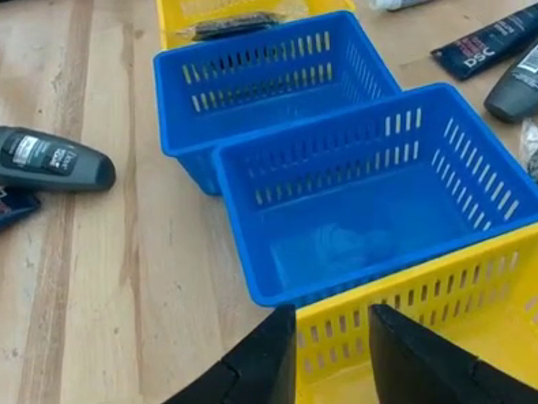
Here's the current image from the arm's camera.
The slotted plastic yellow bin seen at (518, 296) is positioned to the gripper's right.
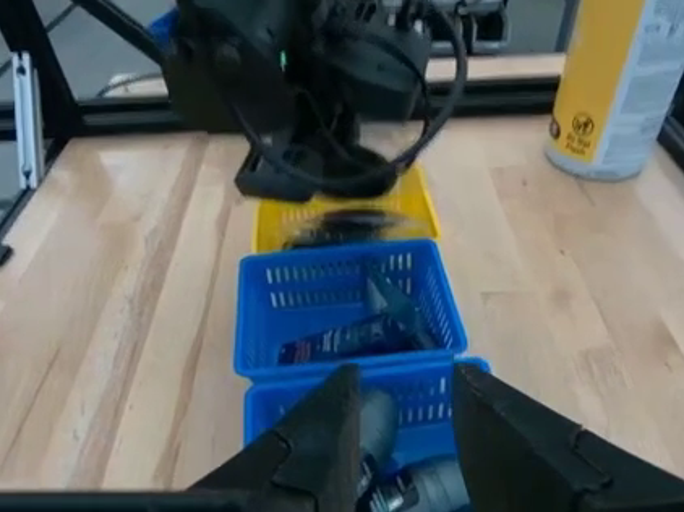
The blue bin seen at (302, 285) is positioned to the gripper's left.
